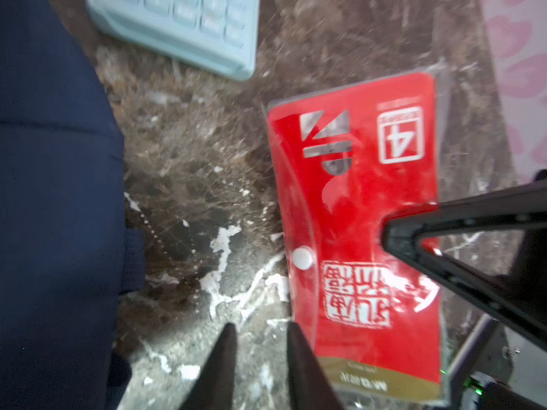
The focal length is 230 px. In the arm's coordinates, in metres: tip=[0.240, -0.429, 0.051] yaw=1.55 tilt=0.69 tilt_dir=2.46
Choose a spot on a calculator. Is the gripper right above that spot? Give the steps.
Calculator: pixel (201, 31)
Going straight down, the gripper lands at: (222, 301)
Error right in the picture ≈ -0.018 m
Error up in the picture ≈ 0.136 m
Picture right, in the arm's axes = (cos(yaw), sin(yaw)) = (cos(1.55), sin(1.55)) = (0.021, 1.000)
Picture up, in the arm's axes = (-sin(yaw), cos(yaw)) = (-1.000, 0.021)
Move = error right × picture right + error up × picture up = -0.018 × (0.021, 1.000) + 0.136 × (-1.000, 0.021) = (-0.136, -0.015) m
New position = tip + move = (0.240, -0.429) + (-0.136, -0.015) = (0.104, -0.444) m
Distance to move = √((-0.136)² + (-0.015)²) = 0.137 m
Lined up (within 0.02 m)? 0.137 ≥ 0.02, so no
